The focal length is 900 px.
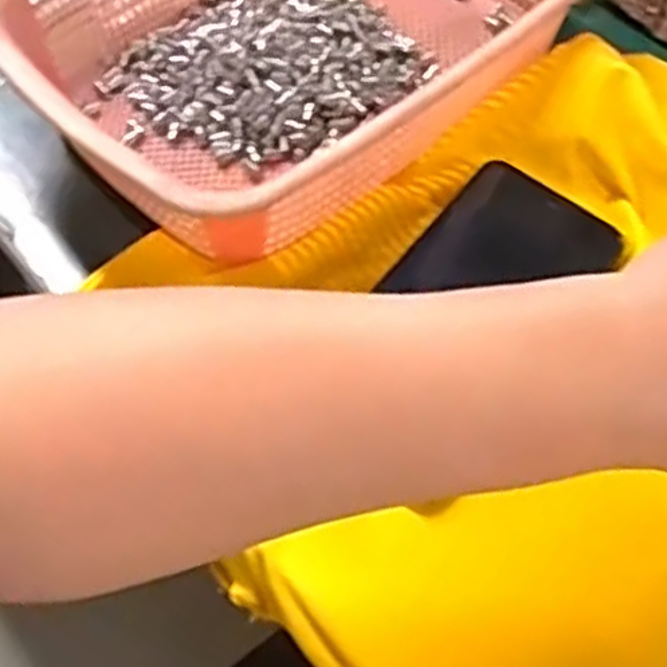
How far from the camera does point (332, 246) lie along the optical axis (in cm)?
42.4

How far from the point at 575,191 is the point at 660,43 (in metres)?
0.149

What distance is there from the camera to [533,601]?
34.8 centimetres

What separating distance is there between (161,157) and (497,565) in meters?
0.259

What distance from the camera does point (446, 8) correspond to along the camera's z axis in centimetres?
52.8

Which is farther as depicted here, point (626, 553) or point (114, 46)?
point (114, 46)

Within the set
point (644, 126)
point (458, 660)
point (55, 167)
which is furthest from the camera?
point (55, 167)

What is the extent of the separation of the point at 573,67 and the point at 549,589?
0.815 feet

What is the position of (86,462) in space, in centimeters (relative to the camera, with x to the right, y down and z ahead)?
(-6.3, 3.3, 22.9)

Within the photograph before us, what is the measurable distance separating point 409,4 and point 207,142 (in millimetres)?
159

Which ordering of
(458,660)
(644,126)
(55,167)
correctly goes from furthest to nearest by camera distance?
(55,167)
(644,126)
(458,660)

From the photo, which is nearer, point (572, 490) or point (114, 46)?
point (572, 490)

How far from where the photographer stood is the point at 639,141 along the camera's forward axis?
0.436m

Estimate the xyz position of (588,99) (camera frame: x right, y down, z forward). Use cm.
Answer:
(12.3, -11.3, 44.1)

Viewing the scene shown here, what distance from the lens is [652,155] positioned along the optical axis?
17.09 inches

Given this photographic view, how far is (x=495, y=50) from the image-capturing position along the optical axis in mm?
410

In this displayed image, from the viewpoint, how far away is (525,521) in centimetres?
36.1

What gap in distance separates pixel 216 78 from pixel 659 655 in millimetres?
335

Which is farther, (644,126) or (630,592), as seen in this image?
(644,126)

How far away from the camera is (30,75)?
40.5cm

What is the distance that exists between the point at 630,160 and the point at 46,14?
307mm

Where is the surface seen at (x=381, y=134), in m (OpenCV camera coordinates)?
(0.020, -0.084, 0.381)

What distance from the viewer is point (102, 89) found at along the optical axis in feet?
1.600
